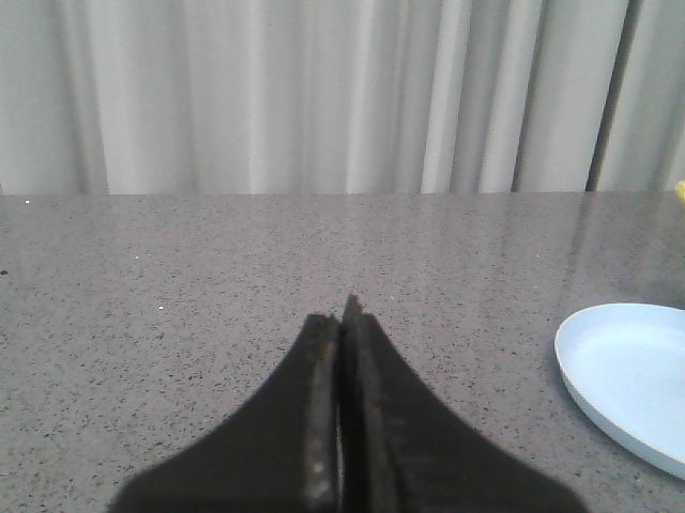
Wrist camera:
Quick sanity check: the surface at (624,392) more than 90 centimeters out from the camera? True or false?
False
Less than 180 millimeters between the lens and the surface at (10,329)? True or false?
False
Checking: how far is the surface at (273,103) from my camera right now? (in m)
Roughly 0.664 meters.
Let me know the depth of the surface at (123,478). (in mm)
287 millimeters.
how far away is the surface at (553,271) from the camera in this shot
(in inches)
It's about 20.6 inches away.
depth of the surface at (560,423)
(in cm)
Depth: 33.4 centimeters.
